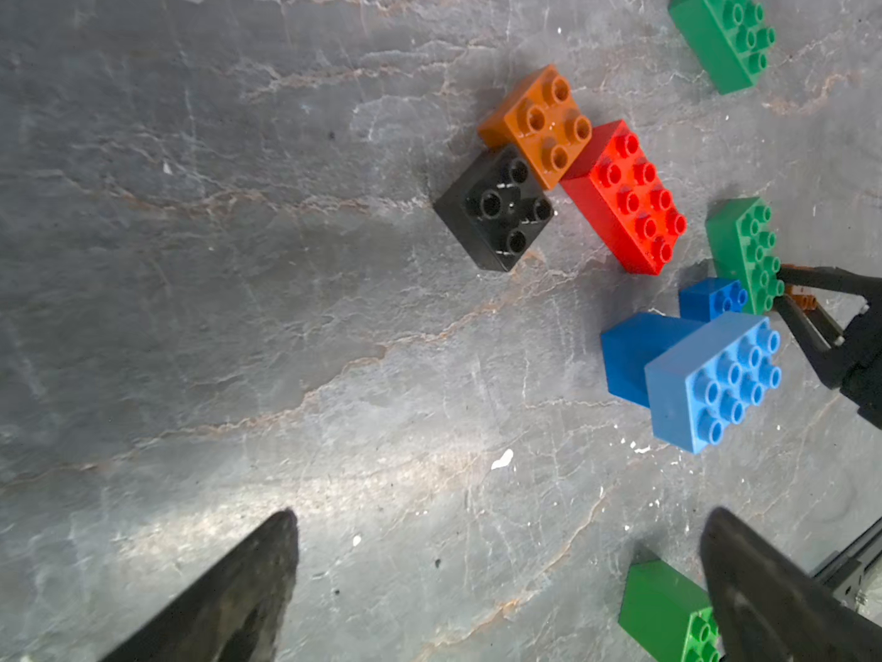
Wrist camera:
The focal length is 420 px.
Q: Should the jaws be shifted right to match up with the orange brick at (540,121)?
A: yes
Q: tool tip to the black square at (494,207), distance please
Answer in centimeters.
A: 9.3 centimetres
Q: How far do I need to slide sideways to line up with the light blue brick at (712,375), in centimeters?
A: right 8.5 centimetres
Q: up or down, gripper frame, gripper line to the orange brick at (540,121), how far
Answer in centimeters.
A: up 7.0 centimetres
